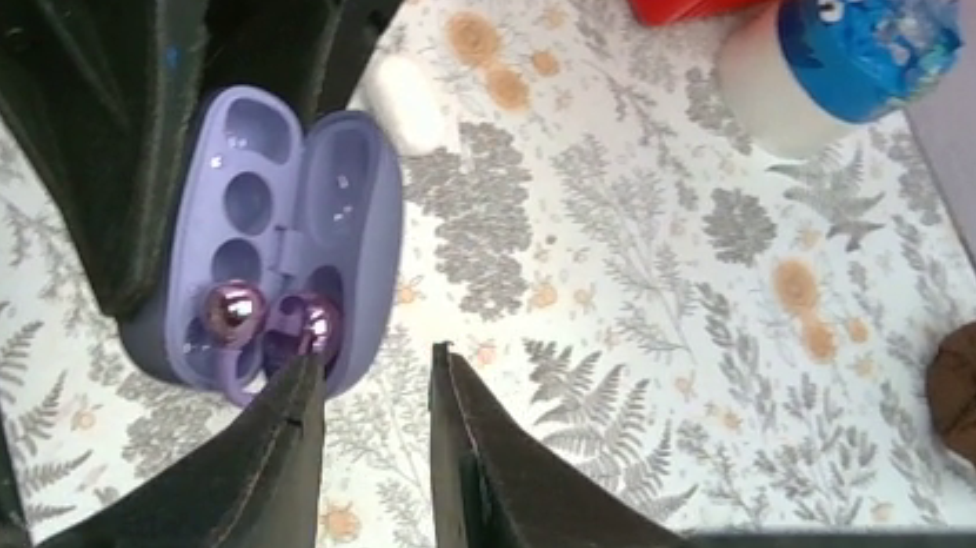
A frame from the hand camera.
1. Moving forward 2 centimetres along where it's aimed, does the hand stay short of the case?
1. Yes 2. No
1
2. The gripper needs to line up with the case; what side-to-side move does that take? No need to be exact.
Left: 2 centimetres.
